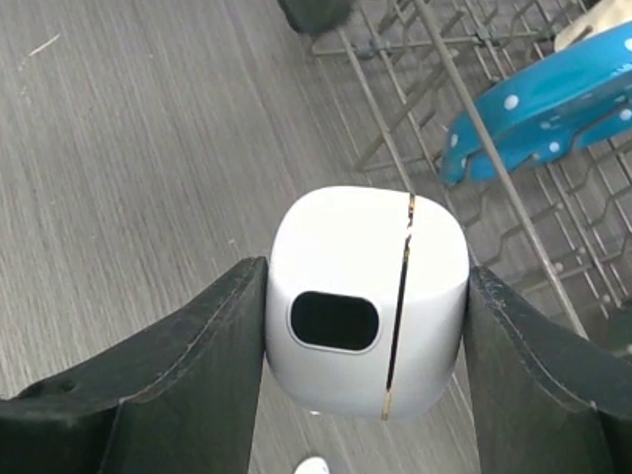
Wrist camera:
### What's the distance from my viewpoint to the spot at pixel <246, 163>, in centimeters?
40.5 cm

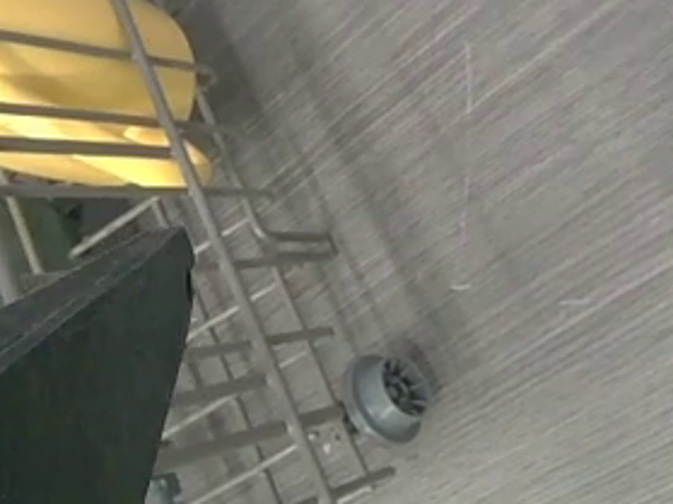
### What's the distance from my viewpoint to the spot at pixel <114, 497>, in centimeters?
12.7 cm

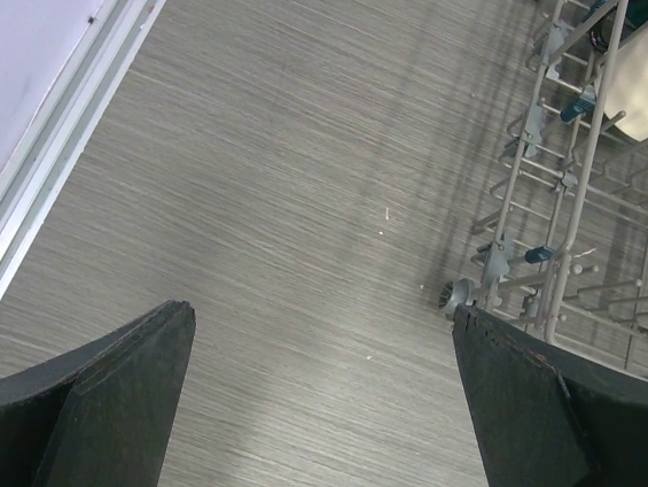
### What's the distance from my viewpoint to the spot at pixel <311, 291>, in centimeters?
35.4 cm

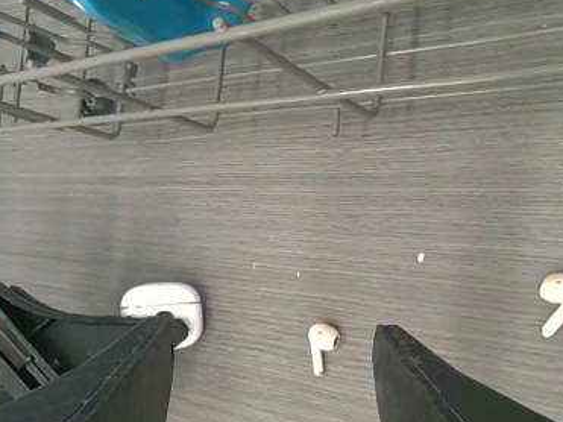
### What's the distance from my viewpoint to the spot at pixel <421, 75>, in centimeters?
34.1 cm

